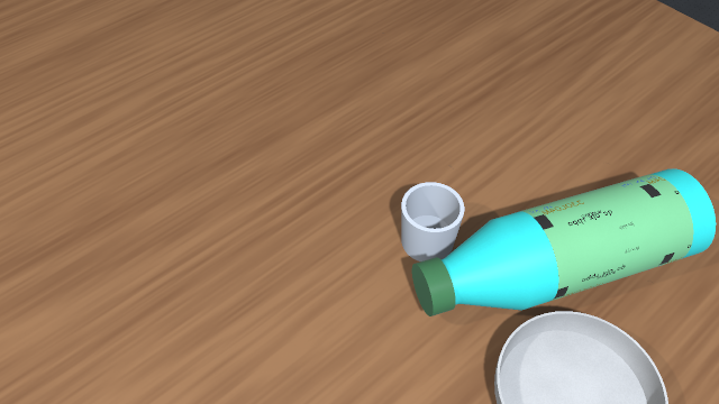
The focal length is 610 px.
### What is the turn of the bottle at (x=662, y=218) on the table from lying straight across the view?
19°.

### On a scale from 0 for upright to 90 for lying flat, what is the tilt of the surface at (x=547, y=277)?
34°.

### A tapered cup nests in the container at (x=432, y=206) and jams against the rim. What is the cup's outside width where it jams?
0.032 m.

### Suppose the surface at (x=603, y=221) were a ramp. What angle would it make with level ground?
12°.

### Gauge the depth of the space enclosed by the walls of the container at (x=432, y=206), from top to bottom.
0.028 m.

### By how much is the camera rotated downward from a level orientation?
53°.

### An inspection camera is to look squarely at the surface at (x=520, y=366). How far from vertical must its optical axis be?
0°.

